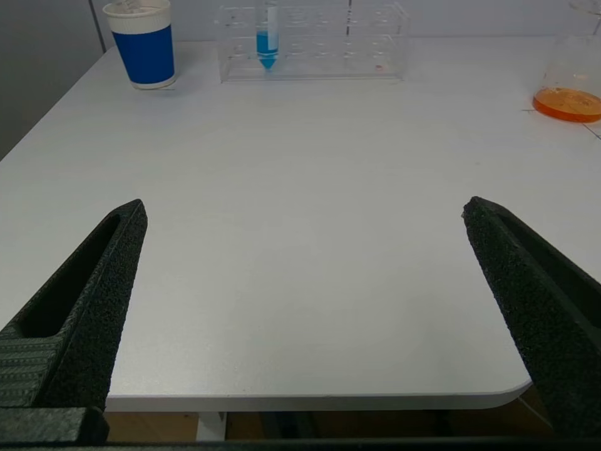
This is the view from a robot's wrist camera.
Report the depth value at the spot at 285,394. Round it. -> 9 inches
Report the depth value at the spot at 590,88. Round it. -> 17 inches
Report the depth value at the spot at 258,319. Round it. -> 10 inches
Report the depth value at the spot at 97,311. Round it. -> 3 inches
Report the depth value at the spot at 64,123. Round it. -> 17 inches
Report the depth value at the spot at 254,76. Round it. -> 21 inches
